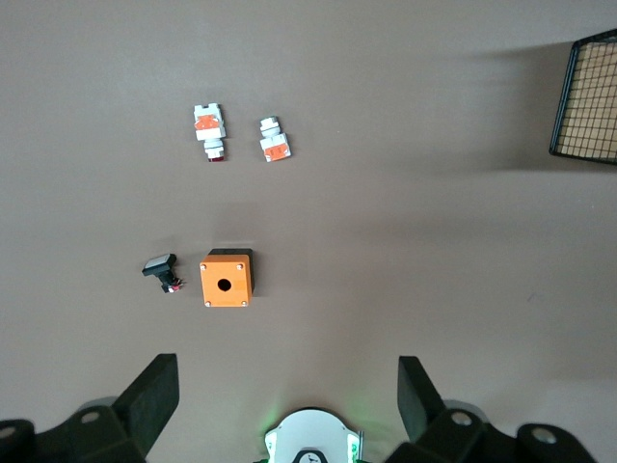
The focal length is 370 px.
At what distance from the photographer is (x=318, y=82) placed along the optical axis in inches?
21.66

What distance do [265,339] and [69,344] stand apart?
37.7 centimetres

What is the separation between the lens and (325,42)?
0.534 m

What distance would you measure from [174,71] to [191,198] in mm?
192

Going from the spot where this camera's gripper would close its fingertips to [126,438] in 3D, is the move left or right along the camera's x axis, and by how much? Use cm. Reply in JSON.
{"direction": "left", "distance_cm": 3.5}

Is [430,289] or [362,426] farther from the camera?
[362,426]

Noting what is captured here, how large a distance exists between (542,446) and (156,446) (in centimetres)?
87.9

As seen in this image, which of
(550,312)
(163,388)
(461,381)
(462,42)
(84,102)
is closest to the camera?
(163,388)

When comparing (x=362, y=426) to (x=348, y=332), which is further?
(x=362, y=426)

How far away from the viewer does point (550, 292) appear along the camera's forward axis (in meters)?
0.642

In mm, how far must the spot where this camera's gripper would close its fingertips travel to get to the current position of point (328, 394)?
614

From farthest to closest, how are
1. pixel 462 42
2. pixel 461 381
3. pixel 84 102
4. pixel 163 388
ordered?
pixel 461 381, pixel 84 102, pixel 462 42, pixel 163 388

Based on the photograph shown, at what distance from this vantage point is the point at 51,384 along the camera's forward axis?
2.416ft

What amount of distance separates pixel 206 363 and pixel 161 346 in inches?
3.56

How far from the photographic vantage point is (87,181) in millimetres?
608

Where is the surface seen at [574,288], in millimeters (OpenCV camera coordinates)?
(453, 92, 638)

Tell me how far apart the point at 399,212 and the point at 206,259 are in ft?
1.045

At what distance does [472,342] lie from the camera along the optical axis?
678 mm

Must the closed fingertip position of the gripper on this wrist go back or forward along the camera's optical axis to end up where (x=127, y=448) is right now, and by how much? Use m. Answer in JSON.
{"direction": "back", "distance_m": 0.079}

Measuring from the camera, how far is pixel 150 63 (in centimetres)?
54.9

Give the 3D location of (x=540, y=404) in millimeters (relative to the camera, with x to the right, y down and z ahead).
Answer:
(443, 327, 717)

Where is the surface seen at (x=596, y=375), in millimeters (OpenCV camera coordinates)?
(531, 261, 692)

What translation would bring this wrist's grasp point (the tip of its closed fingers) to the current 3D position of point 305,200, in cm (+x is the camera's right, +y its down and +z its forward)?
(0.0, -12.0, 44.2)

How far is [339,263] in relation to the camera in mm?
639

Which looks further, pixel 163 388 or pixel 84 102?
pixel 84 102

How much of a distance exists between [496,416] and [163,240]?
712 mm

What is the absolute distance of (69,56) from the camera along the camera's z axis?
0.549m
